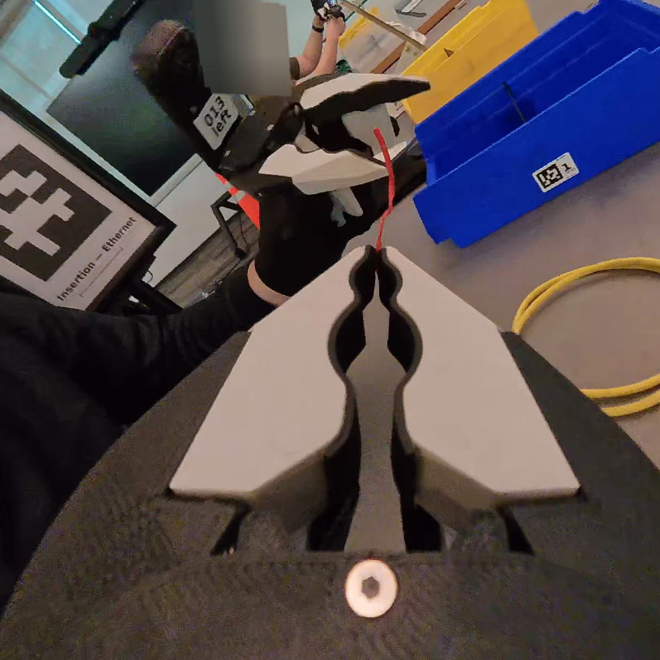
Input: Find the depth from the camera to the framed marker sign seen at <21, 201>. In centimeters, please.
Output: I'd estimate 69.8 cm.
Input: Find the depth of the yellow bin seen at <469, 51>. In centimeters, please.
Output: I'd estimate 76.3 cm.
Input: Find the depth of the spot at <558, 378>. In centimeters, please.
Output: I'd estimate 8.0 cm.
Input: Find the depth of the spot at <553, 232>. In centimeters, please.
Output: I'd estimate 41.7 cm.
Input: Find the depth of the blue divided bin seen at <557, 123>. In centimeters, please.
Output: I'd estimate 37.8 cm.
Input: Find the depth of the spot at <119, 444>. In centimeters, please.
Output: I'd estimate 7.7 cm.
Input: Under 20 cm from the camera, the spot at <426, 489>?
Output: Yes
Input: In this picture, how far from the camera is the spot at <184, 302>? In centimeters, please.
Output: Roughly 450.7 cm from the viewpoint.
